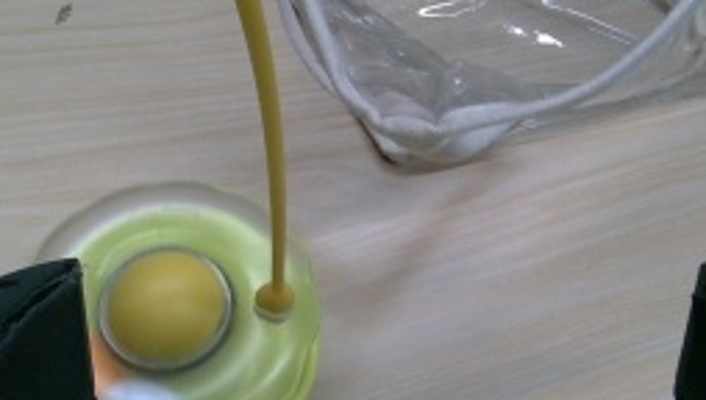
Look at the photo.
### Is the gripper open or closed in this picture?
Open

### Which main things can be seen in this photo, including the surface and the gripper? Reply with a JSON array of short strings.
["round yellow-green translucent object", "yellow strap", "clear plastic pouch with white edging", "light wood-grain surface", "dark gripper fingers"]

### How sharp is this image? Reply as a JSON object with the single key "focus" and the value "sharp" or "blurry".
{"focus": "blurry"}

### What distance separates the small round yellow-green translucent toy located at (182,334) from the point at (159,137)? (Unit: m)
0.137 m

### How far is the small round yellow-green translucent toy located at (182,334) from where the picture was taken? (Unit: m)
0.160 m

